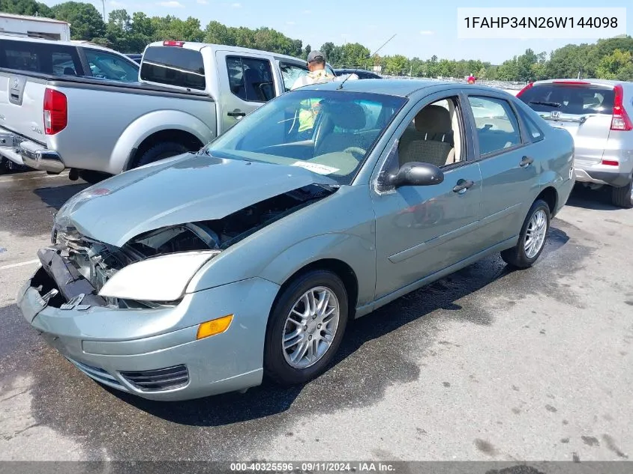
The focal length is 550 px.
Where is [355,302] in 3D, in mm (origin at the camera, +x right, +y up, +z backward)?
(241, -404, -3352)

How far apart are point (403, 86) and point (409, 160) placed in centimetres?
56

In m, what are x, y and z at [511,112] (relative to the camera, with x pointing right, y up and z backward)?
(1.69, 1.08, -4.75)

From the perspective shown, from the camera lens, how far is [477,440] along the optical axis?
9.00ft

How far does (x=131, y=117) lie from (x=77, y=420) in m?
3.88

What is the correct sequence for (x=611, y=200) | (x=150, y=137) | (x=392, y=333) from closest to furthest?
(x=392, y=333) < (x=150, y=137) < (x=611, y=200)

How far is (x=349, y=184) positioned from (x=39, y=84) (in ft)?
13.0

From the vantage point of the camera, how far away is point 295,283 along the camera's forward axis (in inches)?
114

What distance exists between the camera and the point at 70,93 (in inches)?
210

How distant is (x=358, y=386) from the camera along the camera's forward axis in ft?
10.4

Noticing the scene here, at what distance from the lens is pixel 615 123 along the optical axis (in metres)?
7.23

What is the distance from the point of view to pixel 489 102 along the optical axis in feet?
14.9

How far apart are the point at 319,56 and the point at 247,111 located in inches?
45.9

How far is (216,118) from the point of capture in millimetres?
6757

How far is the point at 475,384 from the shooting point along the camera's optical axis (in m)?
3.24

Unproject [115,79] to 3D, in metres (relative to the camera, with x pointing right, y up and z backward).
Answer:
(-3.53, 2.79, -9.63)

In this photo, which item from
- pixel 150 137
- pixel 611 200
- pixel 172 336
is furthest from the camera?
pixel 611 200

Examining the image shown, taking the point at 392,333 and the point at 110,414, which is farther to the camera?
the point at 392,333

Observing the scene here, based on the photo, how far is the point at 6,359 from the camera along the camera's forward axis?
3.28 metres

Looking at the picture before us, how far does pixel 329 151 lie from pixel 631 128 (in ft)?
18.3

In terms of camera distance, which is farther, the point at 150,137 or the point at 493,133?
the point at 150,137

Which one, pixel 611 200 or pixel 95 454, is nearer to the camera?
pixel 95 454

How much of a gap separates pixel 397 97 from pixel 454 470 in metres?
2.38
